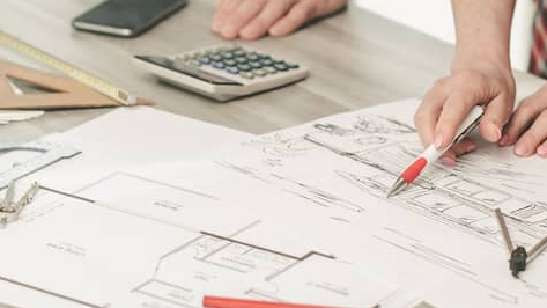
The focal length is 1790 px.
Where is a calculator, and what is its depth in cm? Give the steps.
Position in the image: (223, 71)
Edges: (135, 61), (307, 75)
Size in the image = √((307 − 135)² + (75 − 61)²) = 173 px
True size ≈ 14.3 cm
Distance = focal length × true size / size in the image = 1790 × 14.3 / 173 = 148.0 cm
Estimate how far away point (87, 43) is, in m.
1.582
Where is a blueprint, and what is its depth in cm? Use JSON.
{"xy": [466, 221], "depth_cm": 131.3}
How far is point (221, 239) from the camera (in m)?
1.255
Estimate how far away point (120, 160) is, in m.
1.364
